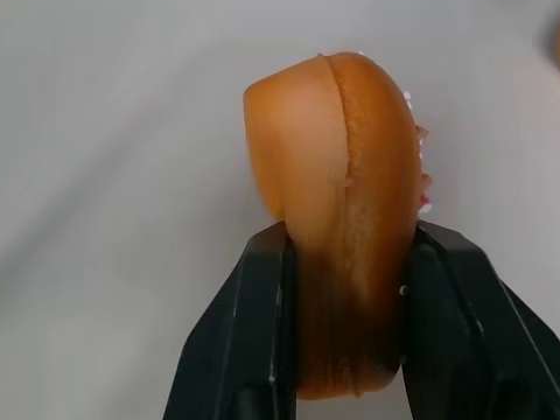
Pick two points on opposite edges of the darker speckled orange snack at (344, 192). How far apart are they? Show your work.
True size ≈ 6.2 cm
Endpoints: (316, 57), (385, 385)
Size in the image = √((385 − 316)² + (385 − 57)²) = 335 px
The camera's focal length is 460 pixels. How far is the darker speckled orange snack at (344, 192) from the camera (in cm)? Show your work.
Depth = focal length × true size ÷ size in the image = 460 × 6.2 ÷ 335 = 8.5 cm
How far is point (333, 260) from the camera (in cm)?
7.6
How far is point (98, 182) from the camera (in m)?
0.125
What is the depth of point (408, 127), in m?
0.084
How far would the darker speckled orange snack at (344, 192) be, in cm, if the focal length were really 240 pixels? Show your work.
Depth = focal length × true size ÷ size in the image = 240 × 6.2 ÷ 335 = 4.4 cm
